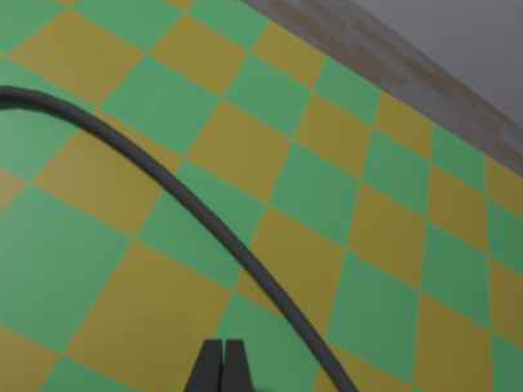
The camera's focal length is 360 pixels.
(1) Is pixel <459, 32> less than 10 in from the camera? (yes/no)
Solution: no
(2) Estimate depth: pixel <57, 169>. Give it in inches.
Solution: ~4 in
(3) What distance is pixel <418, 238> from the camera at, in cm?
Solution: ~16 cm
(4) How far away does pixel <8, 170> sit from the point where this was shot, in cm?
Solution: ~10 cm
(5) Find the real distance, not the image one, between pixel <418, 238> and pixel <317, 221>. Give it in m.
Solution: ~0.05 m
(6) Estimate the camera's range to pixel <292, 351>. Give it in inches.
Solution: ~5 in
